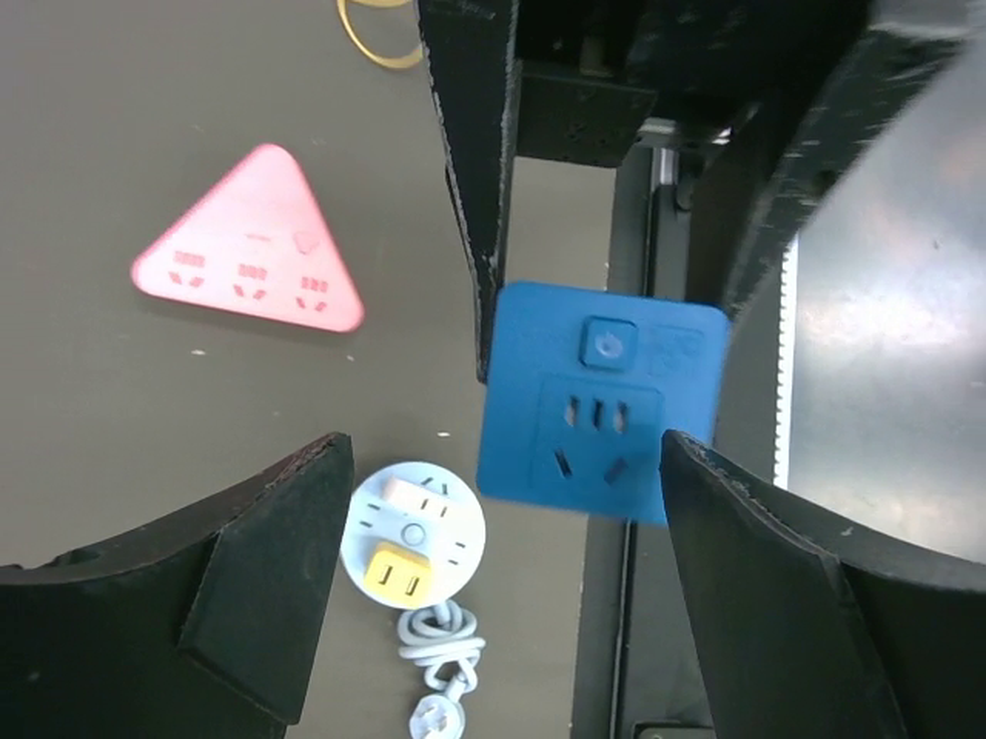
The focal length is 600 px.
State the distance between the gripper fingertips and the yellow plug. 25 cm
Teleop check — nudging the hand 3.7 cm forward, would it still be short of the blue cube adapter? (yes/no) no
how much to nudge the hand left or right for the blue cube adapter 2 cm to the right
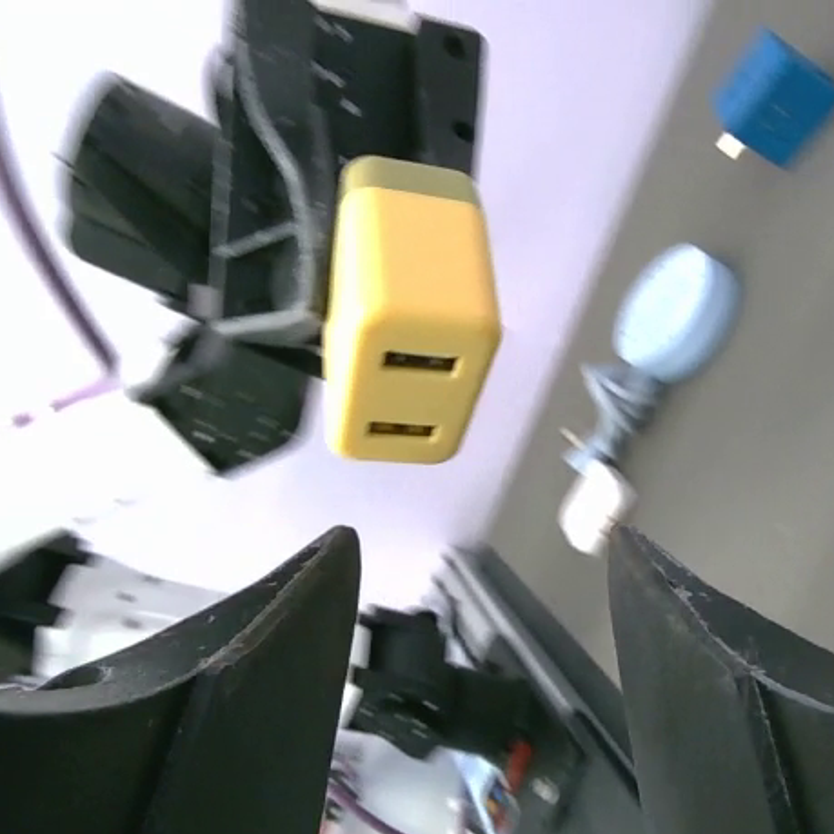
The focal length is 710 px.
State the distance between the gripper fingertips and the yellow adapter. 5 cm
